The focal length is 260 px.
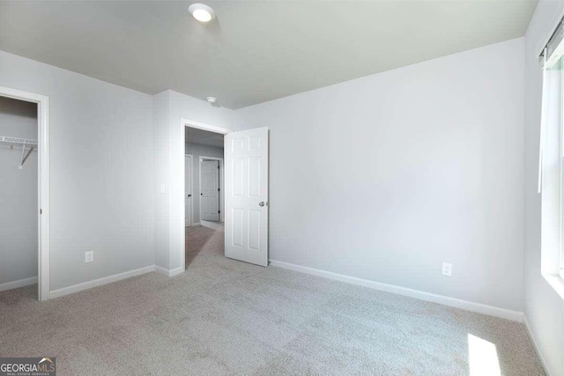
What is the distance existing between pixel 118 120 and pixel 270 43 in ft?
7.16

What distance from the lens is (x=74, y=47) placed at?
7.56ft

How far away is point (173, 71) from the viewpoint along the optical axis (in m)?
2.81

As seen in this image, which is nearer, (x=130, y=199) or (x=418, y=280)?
(x=418, y=280)

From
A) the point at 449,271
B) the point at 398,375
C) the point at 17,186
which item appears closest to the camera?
the point at 398,375

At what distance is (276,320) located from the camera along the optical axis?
2246 millimetres

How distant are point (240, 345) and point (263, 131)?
106 inches

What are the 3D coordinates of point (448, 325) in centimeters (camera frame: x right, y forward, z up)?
(139, 217, -115)

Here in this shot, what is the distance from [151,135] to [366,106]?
282 cm

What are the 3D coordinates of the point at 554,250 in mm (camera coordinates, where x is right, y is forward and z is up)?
(1735, 1651, -398)

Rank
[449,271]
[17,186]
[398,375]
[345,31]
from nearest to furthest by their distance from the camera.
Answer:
1. [398,375]
2. [345,31]
3. [449,271]
4. [17,186]

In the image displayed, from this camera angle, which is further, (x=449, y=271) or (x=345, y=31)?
(x=449, y=271)

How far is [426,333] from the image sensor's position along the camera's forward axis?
2.06m

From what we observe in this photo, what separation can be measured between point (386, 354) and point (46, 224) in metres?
3.34

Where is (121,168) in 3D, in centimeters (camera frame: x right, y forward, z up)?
(-201, 325, 24)

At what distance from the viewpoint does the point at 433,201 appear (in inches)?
101

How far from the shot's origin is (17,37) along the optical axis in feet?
7.09

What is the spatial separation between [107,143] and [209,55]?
1.71m

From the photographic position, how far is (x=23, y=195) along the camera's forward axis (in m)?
3.05

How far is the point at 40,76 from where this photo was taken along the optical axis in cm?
260

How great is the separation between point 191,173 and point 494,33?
686 centimetres

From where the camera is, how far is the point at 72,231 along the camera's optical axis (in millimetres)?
2855

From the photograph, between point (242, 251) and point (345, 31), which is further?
point (242, 251)
